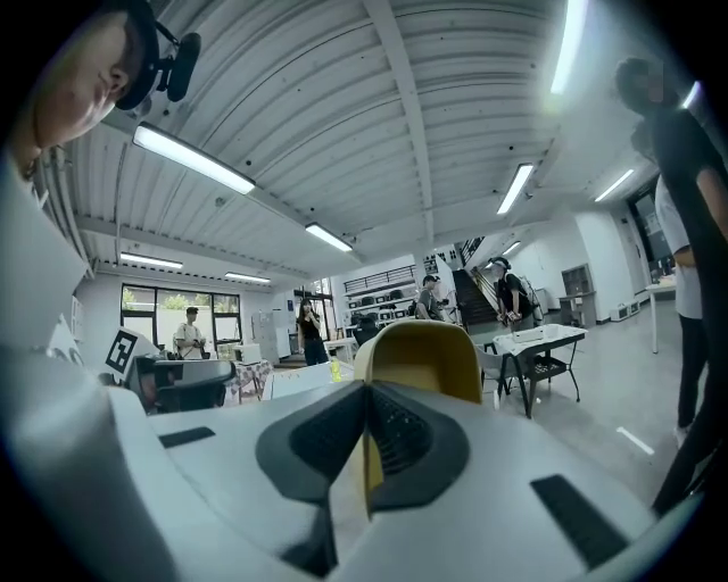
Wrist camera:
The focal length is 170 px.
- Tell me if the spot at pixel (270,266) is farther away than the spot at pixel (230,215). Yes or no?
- Yes
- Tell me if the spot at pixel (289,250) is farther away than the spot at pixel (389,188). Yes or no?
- Yes
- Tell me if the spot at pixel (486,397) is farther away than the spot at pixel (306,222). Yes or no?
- No
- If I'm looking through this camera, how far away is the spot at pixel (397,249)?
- 4.42 m
